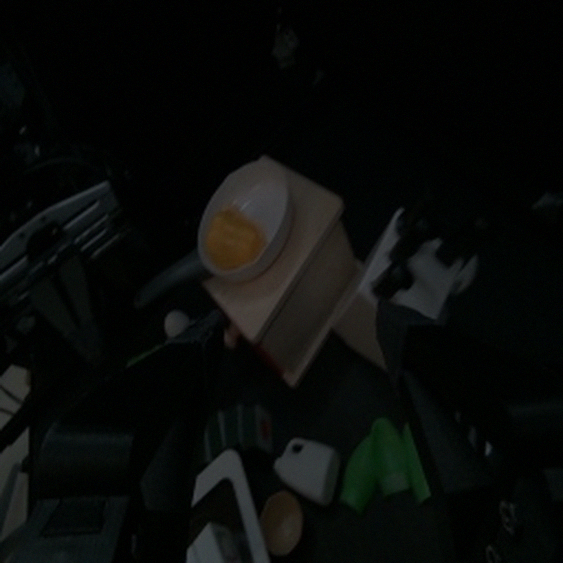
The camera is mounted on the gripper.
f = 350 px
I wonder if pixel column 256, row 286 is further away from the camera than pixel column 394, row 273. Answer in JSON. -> {"estimate": true}
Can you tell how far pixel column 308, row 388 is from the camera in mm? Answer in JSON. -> {"estimate_mm": 404}
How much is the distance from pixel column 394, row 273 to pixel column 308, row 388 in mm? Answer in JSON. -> {"estimate_mm": 195}
